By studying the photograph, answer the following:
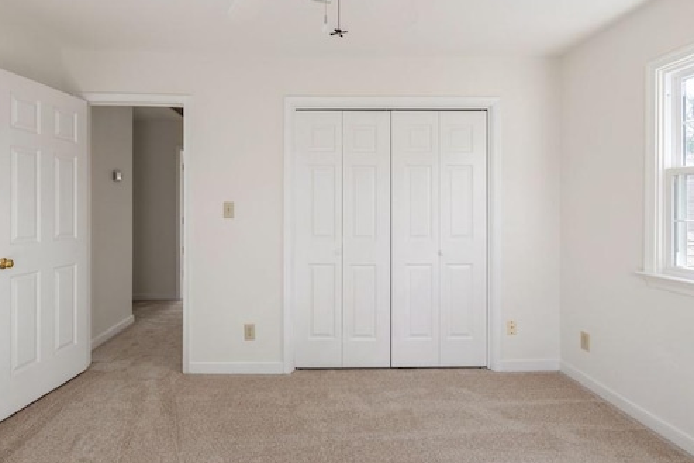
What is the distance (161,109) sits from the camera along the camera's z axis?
483 centimetres

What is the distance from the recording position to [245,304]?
3162 millimetres

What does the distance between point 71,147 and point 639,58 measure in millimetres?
3536

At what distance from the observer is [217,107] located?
309cm

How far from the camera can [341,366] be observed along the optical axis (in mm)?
3290

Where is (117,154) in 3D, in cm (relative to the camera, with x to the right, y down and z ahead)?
(-226, -76, 409)

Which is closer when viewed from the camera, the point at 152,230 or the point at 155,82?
the point at 155,82

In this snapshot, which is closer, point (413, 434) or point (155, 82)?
point (413, 434)

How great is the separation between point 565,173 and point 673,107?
0.89 metres

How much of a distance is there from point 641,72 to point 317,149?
201 cm

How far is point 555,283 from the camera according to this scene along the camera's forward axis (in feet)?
11.0

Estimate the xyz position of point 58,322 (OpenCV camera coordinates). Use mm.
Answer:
(-1881, 595, 2715)

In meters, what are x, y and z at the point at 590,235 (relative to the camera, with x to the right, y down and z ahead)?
(1.62, 0.02, 3.01)

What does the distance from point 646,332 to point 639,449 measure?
624mm

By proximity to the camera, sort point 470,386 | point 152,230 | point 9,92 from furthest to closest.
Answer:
point 152,230
point 470,386
point 9,92

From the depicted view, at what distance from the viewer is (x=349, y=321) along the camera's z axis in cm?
329

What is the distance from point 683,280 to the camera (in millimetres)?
2276

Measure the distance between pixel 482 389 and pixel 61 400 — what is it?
8.80 ft

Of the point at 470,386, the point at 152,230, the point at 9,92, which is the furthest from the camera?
the point at 152,230

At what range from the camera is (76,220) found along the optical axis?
2.86m

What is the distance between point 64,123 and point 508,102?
311cm

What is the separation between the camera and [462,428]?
2.41 m

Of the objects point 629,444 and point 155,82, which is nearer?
point 629,444
